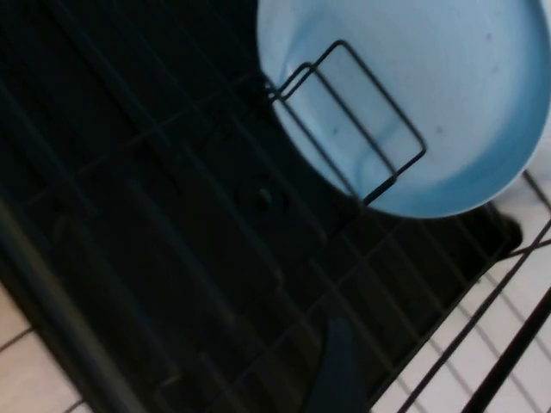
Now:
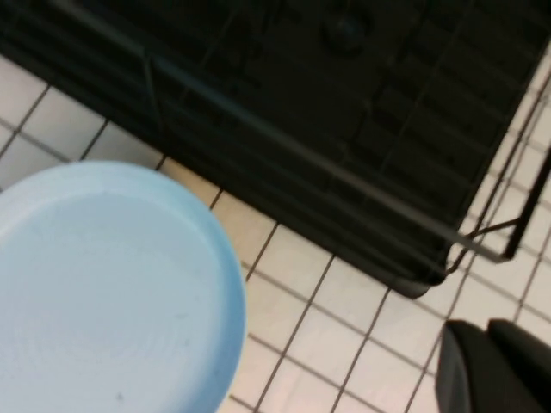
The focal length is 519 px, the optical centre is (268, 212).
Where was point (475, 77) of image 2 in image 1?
[381, 281]
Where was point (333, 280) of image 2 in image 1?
out of view
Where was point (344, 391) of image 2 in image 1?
out of view
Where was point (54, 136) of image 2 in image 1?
out of view
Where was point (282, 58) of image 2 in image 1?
[181, 185]
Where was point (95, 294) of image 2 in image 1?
out of view
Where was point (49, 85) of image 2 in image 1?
out of view
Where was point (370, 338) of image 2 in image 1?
out of view
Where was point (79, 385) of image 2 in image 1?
out of view
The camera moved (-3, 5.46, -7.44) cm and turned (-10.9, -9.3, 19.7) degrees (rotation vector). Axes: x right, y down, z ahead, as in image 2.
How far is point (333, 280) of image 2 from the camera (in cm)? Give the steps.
Match in image 1: out of view, so can't triangulate
Estimated depth ≈ 41.8 cm
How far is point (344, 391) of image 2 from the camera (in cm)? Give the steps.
Match in image 1: out of view, so can't triangulate
Estimated depth ≈ 39.9 cm
